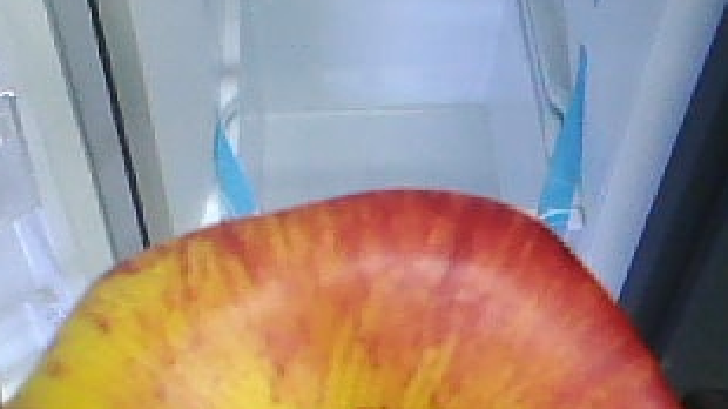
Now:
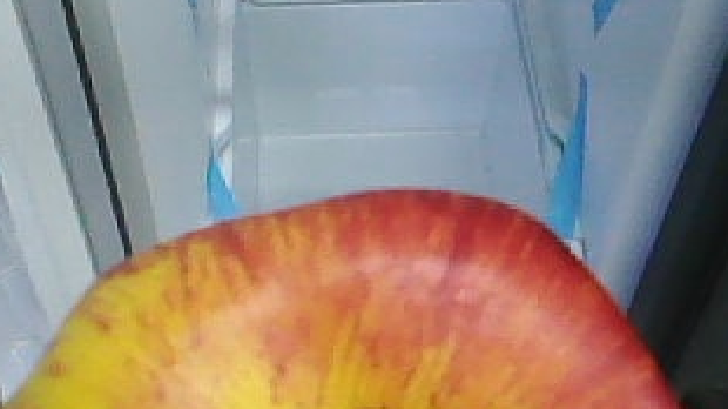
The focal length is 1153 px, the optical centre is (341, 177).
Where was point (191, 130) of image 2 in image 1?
[199, 99]
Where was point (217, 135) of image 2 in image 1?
[224, 105]
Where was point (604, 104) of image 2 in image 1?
[603, 73]
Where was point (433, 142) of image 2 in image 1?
[436, 119]
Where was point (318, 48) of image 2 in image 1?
[323, 25]
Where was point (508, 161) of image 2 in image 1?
[509, 136]
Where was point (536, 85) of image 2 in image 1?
[537, 59]
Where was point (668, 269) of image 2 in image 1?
[663, 232]
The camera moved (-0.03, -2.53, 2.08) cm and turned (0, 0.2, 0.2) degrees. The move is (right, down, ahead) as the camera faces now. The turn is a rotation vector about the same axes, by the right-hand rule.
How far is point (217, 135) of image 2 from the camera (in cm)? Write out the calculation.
Same point in image 1: (224, 105)
Lens distortion: small
Corrected for the turn = (224, 105) rotated by (0, -0.2, -0.2) degrees = (220, 105)
Parallax in y = 105 − 135 = -30 px
Pixels from centre = 105 − 177 = -72 px
Depth = (focal length × move down − pixels from centre × move ahead) / parallax = (1153 × (-2.53) − (-72) × 2.08) / (-30) = (-2917.09 − (-149.76)) / (-30) = -2767.33 / (-30) = 92.2 cm
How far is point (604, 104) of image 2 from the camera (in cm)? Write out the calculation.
Same point in image 1: (603, 73)
Lens distortion: small
Corrected for the turn = (603, 73) rotated by (0, -0.2, -0.2) degrees = (598, 72)
Parallax in y = 72 − 104 = -32 px
Pixels from centre = 72 − 177 = -105 px
Depth = (focal length × move down − pixels from centre × move ahead) / parallax = (1153 × (-2.53) − (-105) × 2.08) / (-32) = (-2917.09 − (-218.4)) / (-32) = -2698.69 / (-32) = 84.3 cm
